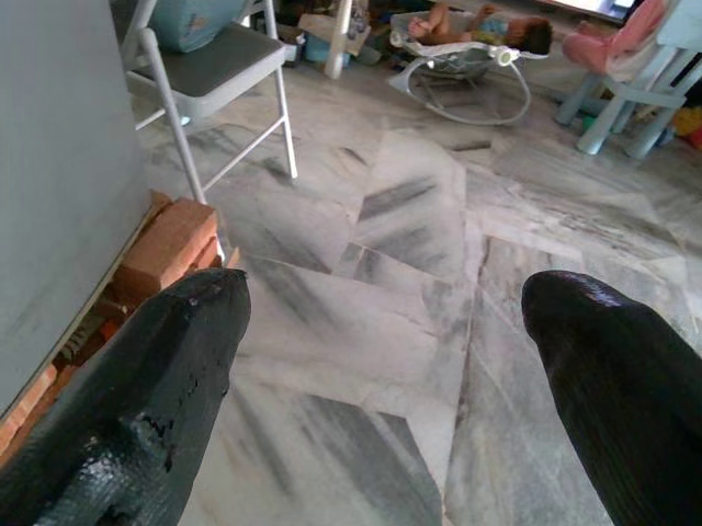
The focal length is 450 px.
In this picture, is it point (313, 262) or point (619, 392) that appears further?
point (313, 262)

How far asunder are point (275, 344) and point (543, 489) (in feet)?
1.916

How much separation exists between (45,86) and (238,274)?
533 mm

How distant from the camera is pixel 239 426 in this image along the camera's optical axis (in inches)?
31.73

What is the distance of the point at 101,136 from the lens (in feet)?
2.011

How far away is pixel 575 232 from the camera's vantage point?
4.674 ft

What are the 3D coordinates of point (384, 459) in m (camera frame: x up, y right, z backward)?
(-0.370, 0.062, -0.812)

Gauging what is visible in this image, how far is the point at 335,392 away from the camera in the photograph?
0.882 metres

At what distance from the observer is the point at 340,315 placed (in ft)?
3.321

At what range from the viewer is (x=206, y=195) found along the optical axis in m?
1.207

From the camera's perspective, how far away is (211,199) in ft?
3.925

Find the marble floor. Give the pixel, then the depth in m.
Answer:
[361, 274], 1.112 m

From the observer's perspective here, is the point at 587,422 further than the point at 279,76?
No

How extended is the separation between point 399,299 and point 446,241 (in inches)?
11.20

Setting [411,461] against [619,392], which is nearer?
[619,392]

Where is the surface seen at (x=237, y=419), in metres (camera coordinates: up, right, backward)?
(-0.297, -0.207, -0.814)

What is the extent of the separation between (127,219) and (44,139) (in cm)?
25.6

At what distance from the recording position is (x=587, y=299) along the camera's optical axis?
83mm
